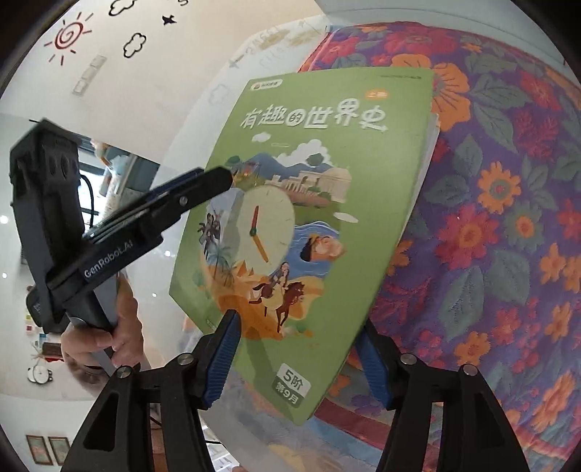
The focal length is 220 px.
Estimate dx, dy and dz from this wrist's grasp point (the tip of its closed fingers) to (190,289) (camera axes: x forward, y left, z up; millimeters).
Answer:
(39, 84, 9)

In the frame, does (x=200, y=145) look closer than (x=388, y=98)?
No

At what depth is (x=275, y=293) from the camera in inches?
4.63

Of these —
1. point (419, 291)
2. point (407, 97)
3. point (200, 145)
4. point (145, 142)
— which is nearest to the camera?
point (407, 97)

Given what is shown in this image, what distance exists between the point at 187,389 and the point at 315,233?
8.8 cm

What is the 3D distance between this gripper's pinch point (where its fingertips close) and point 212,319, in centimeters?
6.1

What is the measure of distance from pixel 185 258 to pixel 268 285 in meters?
0.097

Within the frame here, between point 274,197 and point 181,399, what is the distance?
4.28 inches

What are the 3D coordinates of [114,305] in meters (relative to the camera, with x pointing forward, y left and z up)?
(0.134, 0.141, -0.040)

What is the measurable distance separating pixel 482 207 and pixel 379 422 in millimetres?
163

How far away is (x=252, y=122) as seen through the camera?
0.146 m

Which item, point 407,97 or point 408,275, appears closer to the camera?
point 407,97

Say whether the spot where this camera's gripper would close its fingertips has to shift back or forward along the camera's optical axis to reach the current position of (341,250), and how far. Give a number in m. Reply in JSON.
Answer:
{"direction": "back", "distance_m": 0.029}

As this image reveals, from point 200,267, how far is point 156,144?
1.294m

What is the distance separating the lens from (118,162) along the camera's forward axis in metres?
1.050

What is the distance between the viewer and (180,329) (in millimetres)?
323

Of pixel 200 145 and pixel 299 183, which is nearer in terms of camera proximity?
pixel 299 183

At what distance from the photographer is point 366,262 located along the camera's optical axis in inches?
3.65

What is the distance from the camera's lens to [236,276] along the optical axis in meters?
0.137

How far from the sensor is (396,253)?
5.34 inches

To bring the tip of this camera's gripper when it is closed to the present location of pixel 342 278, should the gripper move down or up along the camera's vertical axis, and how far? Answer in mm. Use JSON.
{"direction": "up", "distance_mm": 27}

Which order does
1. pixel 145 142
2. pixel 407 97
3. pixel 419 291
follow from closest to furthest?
pixel 407 97 → pixel 419 291 → pixel 145 142

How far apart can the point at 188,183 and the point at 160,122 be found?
4.251 feet

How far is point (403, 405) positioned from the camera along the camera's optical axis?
0.169 feet

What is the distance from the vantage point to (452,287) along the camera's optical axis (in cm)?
11.2

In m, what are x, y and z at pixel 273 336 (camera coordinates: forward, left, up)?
(0.116, 0.010, -0.044)

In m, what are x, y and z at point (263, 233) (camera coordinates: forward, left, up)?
(0.127, 0.016, 0.013)
